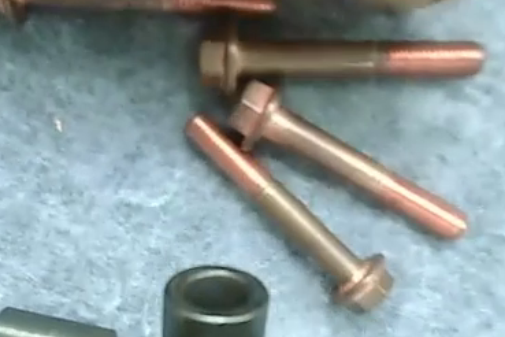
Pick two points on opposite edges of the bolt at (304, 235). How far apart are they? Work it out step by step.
Real span: about 6.2 cm
Opposite edges: (215, 165), (384, 298)
Span in the image = sqrt((384 - 215)^2 + (298 - 165)^2) = 215 px
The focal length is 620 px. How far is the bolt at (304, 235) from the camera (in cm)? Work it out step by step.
Distance from the camera = focal length * real span / span in the image = 620 * 6.2 / 215 = 17.9 cm
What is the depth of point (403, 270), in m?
0.186
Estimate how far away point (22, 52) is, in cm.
17.0
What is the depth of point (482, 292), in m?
0.187
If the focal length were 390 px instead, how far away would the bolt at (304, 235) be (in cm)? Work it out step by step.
Distance from the camera = focal length * real span / span in the image = 390 * 6.2 / 215 = 11.2 cm
